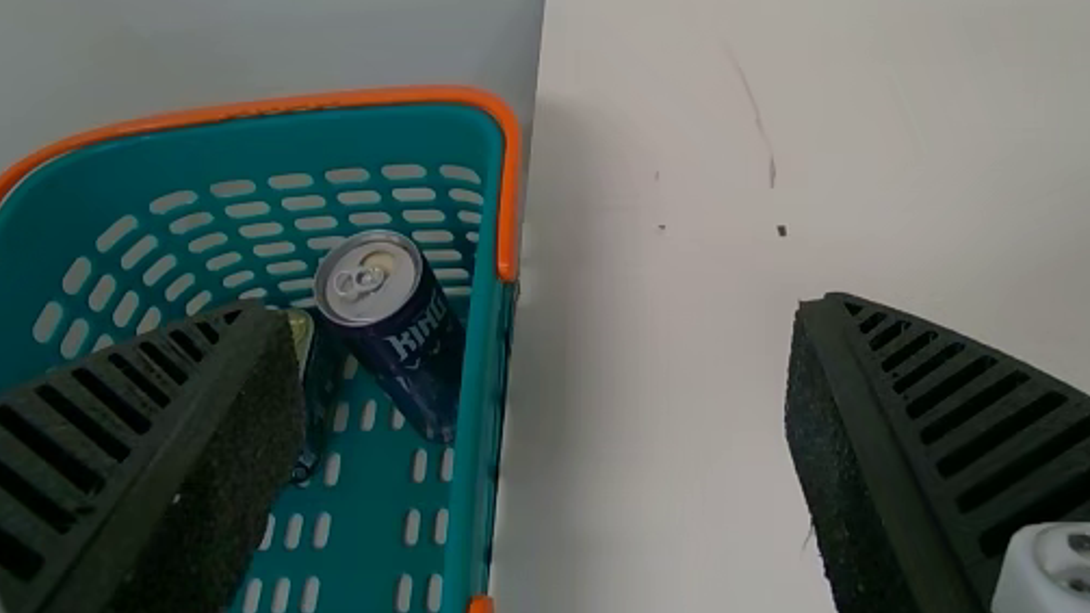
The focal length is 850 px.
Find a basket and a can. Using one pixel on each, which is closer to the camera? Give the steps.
Basket: pixel (131, 226), depth ≈ 47.7 cm
Can: pixel (380, 300), depth ≈ 40.4 cm
Depths: 40.4 < 47.7
Closer to the camera: can
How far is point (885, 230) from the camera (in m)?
0.400
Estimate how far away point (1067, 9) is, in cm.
45.8
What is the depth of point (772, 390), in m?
0.365
